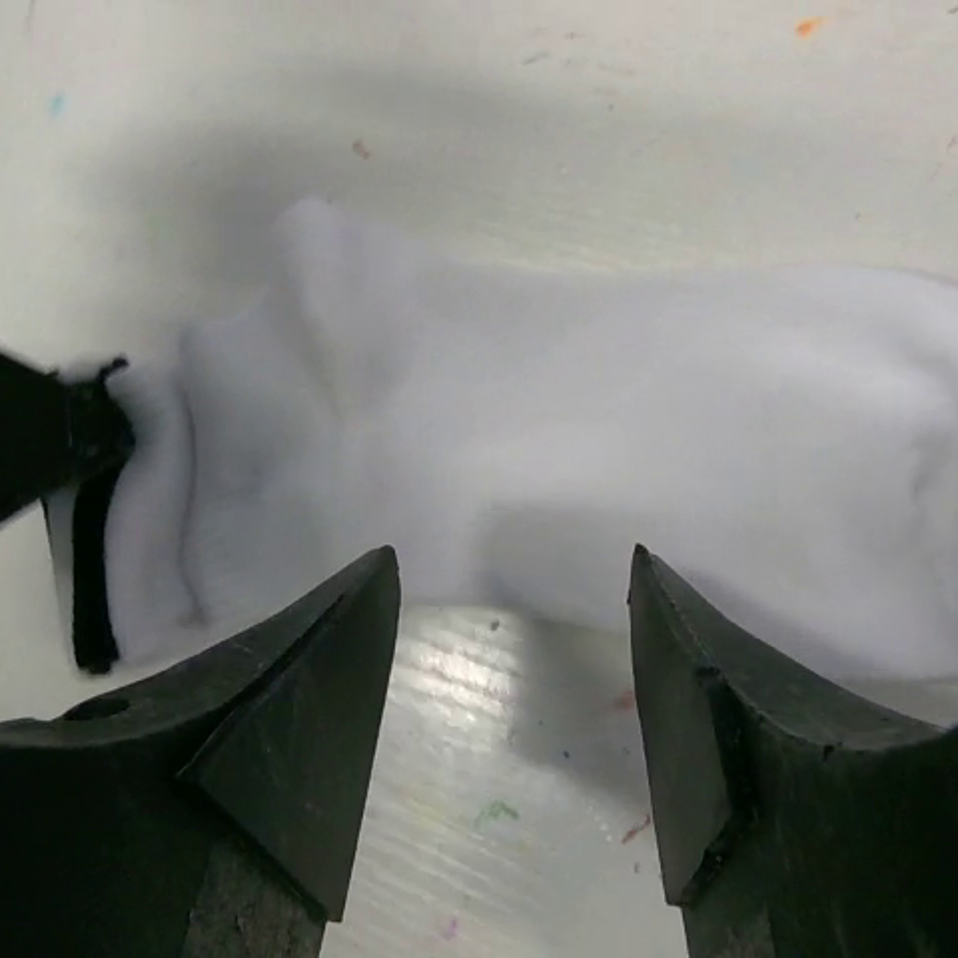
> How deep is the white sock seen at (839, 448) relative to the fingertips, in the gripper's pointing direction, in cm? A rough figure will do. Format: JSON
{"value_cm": 3}
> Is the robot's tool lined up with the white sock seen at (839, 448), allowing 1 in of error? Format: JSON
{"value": false}
